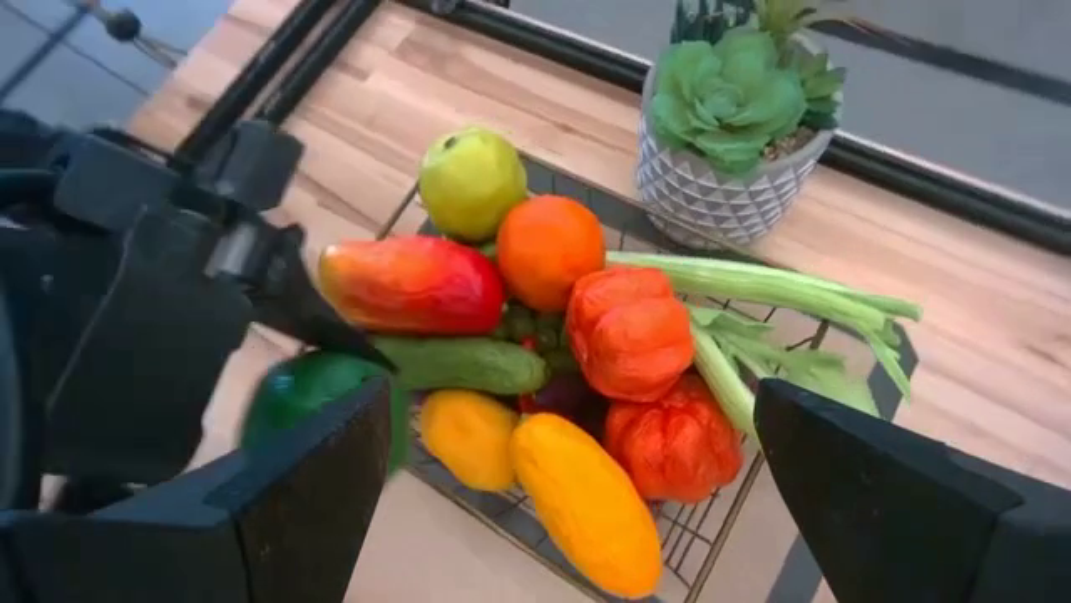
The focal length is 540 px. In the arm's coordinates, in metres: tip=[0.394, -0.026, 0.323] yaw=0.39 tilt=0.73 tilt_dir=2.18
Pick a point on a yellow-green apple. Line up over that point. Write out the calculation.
Yellow-green apple: pixel (471, 180)
Spot straight below the gripper: (620, 465)
Offset right in the picture ≈ -0.083 m
Offset up in the picture ≈ 0.172 m
Picture right, in the arm's axes = (cos(yaw), sin(yaw)) = (cos(0.39), sin(0.39)) = (0.925, 0.380)
Picture up, in the arm's axes = (-sin(yaw), cos(yaw)) = (-0.380, 0.925)
Move = offset right × picture right + offset up × picture up = -0.083 × (0.925, 0.380) + 0.172 × (-0.380, 0.925) = (-0.142, 0.128) m
Goal = tip + move = (0.394, -0.026) + (-0.142, 0.128) = (0.252, 0.102) m
Length of the move = √((-0.142)² + 0.128²) = 0.191 m
Lined up before the move (within 0.02 m)? 0.191 ≥ 0.02, so no
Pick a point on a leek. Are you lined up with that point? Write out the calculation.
Leek: pixel (787, 292)
Spot straight below the gripper: (620, 465)
Offset right in the picture ≈ 0.097 m
Offset up in the picture ≈ 0.092 m
Picture right, in the arm's axes = (cos(yaw), sin(yaw)) = (cos(0.39), sin(0.39)) = (0.925, 0.380)
Picture up, in the arm's axes = (-sin(yaw), cos(yaw)) = (-0.380, 0.925)
Move = offset right × picture right + offset up × picture up = 0.097 × (0.925, 0.380) + 0.092 × (-0.380, 0.925) = (0.055, 0.122) m
Goal = tip + move = (0.394, -0.026) + (0.055, 0.122) = (0.449, 0.096) m
Length of the move = √(0.055² + 0.122²) = 0.134 m
Lined up (within 0.02 m)? 0.134 ≥ 0.02, so no
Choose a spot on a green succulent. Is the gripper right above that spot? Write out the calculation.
Green succulent: pixel (737, 124)
Spot straight below the gripper: (620, 465)
Offset right in the picture ≈ 0.084 m
Offset up in the picture ≈ 0.204 m
Picture right, in the arm's axes = (cos(yaw), sin(yaw)) = (cos(0.39), sin(0.39)) = (0.925, 0.380)
Picture up, in the arm's axes = (-sin(yaw), cos(yaw)) = (-0.380, 0.925)
Move = offset right × picture right + offset up × picture up = 0.084 × (0.925, 0.380) + 0.204 × (-0.380, 0.925) = (0.000, 0.221) m
Goal = tip + move = (0.394, -0.026) + (0.000, 0.221) = (0.394, 0.195) m
Length of the move = √(0.000² + 0.221²) = 0.221 m
Lined up (within 0.02 m)? 0.221 ≥ 0.02, so no
